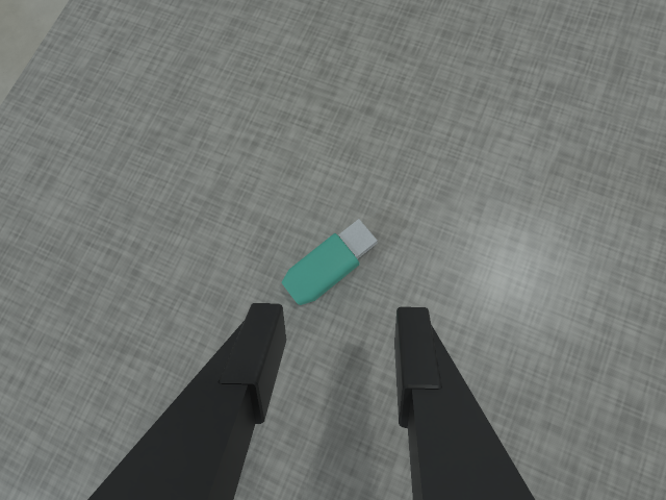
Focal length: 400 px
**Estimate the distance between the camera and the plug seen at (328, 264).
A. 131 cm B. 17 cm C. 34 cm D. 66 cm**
B

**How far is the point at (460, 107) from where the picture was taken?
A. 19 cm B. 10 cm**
A

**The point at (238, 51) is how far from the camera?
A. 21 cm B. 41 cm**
A

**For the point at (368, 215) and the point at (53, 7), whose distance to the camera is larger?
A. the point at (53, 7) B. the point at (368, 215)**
A

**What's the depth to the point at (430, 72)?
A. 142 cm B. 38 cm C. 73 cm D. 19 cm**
D

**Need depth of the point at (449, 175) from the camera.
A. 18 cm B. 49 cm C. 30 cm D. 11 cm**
A

